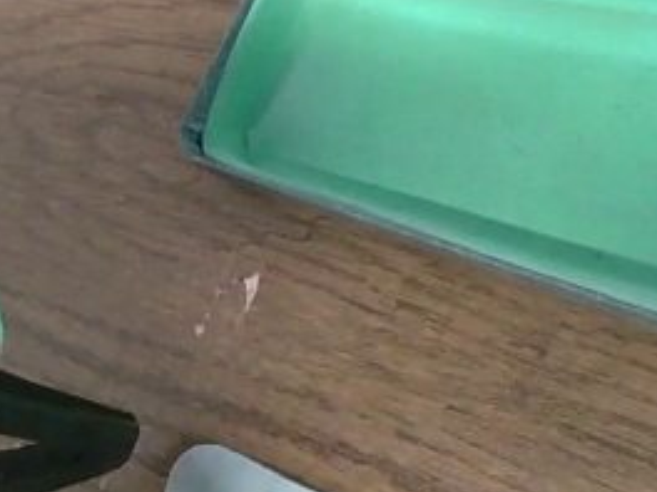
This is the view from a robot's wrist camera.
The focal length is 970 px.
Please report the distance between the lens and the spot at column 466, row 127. 9.1 inches from the camera.
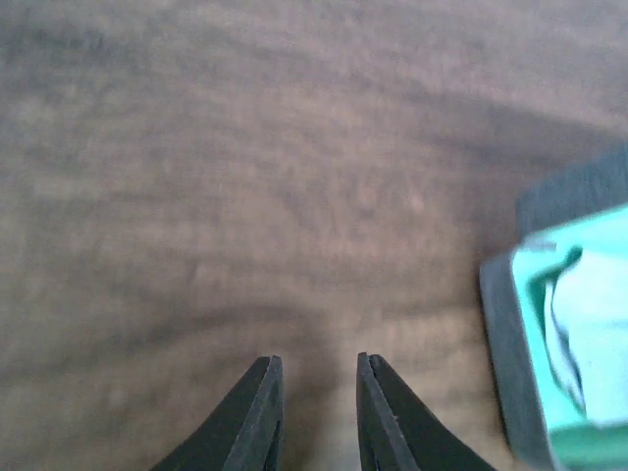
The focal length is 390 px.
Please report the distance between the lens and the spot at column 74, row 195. 3.9 inches from the camera.
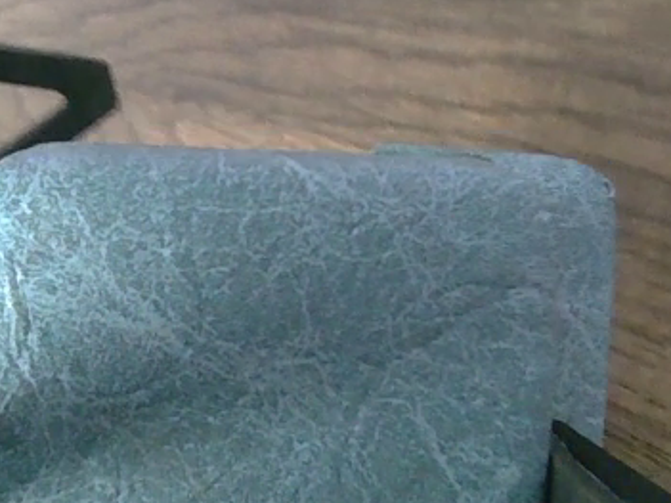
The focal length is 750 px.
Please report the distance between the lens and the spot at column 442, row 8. 8.4 inches from the camera.
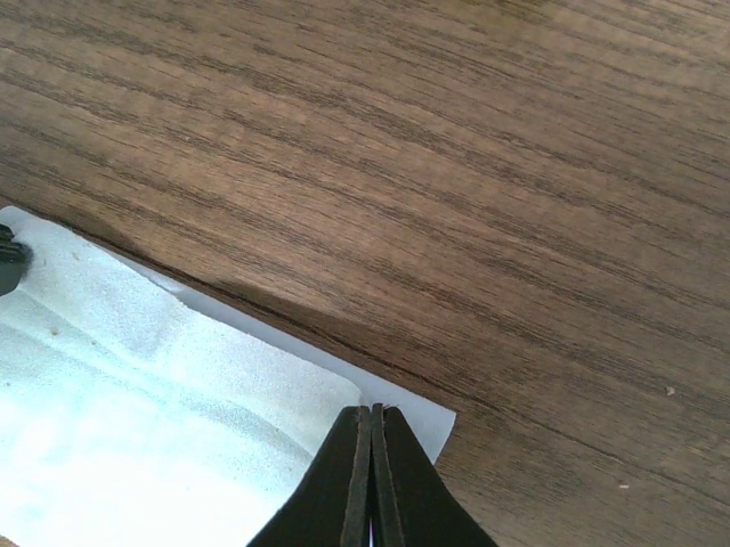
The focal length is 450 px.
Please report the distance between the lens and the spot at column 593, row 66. 4.7 inches from the camera.
